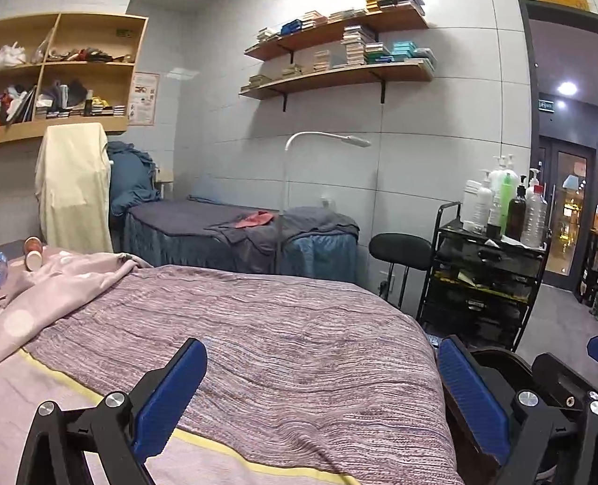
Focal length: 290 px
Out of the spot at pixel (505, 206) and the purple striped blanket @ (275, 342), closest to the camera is the purple striped blanket @ (275, 342).
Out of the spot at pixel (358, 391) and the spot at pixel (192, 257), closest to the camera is the spot at pixel (358, 391).
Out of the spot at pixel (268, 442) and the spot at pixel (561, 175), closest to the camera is the spot at pixel (268, 442).
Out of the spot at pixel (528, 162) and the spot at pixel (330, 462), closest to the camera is the spot at pixel (330, 462).
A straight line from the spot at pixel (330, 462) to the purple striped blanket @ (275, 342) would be twenty-three centimetres long.
